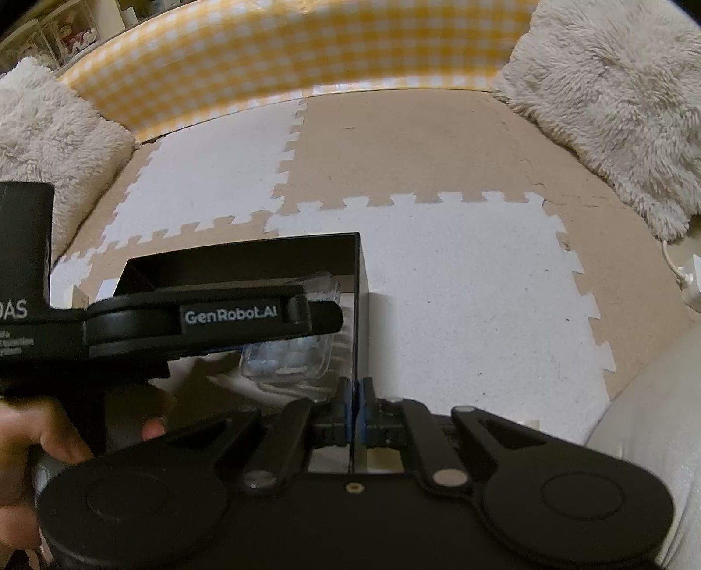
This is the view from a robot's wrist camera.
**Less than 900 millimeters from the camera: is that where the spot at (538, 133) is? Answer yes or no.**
Yes.

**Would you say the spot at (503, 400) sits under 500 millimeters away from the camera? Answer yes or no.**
Yes.

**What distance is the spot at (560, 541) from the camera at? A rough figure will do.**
It's 32 millimeters away.

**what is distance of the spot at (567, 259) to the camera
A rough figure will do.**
Close to 258 millimeters.

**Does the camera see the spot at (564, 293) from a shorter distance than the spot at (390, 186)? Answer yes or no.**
Yes.

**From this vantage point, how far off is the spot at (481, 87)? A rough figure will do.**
It's roughly 434 millimeters from the lens.

